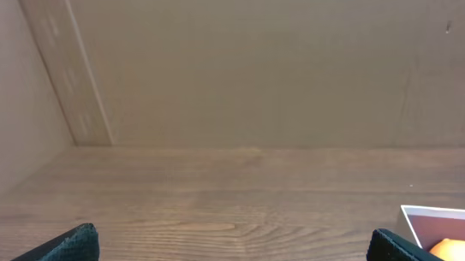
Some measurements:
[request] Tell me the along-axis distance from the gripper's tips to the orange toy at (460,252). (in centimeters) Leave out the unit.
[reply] 12.9
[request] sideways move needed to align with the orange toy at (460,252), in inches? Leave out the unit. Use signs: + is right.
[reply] 8.9
